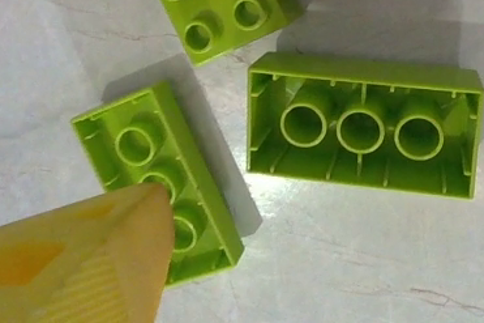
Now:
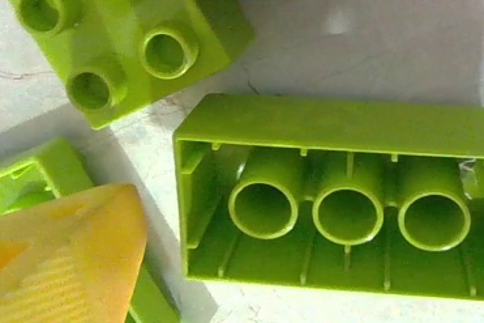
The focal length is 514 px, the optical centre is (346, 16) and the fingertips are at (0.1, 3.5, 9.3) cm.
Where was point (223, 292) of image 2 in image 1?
[272, 191]
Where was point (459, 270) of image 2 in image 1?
[436, 174]
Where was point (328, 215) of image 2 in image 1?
[347, 131]
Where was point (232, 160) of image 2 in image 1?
[285, 91]
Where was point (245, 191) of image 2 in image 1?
[292, 112]
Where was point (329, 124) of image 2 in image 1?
[350, 71]
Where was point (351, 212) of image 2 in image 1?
[363, 131]
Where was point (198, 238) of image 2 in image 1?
[259, 144]
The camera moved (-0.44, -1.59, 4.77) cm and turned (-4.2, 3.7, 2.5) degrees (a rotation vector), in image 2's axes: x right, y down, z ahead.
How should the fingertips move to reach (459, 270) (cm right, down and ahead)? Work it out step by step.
Same point in image 1: (436, 174)
Lens distortion: small
Without the rotation = (436, 174) rotated by (4.2, -3.7, -2.5) degrees = (407, 129)
Parallax in y = 129 − 270 = -141 px
Pixels from centre = 129 − 16 = 113 px
Depth = (focal length × move down − pixels from centre × move ahead) ÷ parallax = (514 × (-1.59) − 113 × 4.77) ÷ (-141) = (-817.26 − 539.01) ÷ (-141) = -1356.27 ÷ (-141) = 9.6 cm
Right of the camera = (x − centre x) × depth ÷ focal length = (459 − 346) × 9.6 ÷ 514 = 2.1 cm
Down from the camera = (y − centre y) × depth ÷ focal length = (270 − 16) × 9.6 ÷ 514 = 4.7 cm
From the fingertips = (right, down, depth) − fingertips = (2.1, 4.7, 9.6) − (0.1, 3.5, 9.3) = (2.0, 1.2, 0.3) cm
If I closed now, would that point be between the fingertips? maybe
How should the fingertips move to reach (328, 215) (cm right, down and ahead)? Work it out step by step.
Same point in image 1: (347, 131)
Lens distortion: small
Without the rotation = (347, 131) rotated by (4.2, -3.7, -2.5) degrees = (318, 93)
Parallax in y = 93 − 215 = -122 px
Pixels from centre = 93 − 16 = 77 px
Depth = (focal length × move down − pixels from centre × move ahead) ÷ parallax = (514 × (-1.59) − 77 × 4.77) ÷ (-122) = (-817.26 − 367.29) ÷ (-122) = -1184.55 ÷ (-122) = 9.7 cm
Right of the camera = (x − centre x) × depth ÷ focal length = (328 − 346) × 9.7 ÷ 514 = -0.3 cm
Down from the camera = (y − centre y) × depth ÷ focal length = (215 − 16) × 9.7 ÷ 514 = 3.8 cm
From the fingertips = (right, down, depth) − fingertips = (-0.3, 3.8, 9.7) − (0.1, 3.5, 9.3) = (-0.4, 0.3, 0.4) cm
If I closed now, would that point be between the fingertips? yes
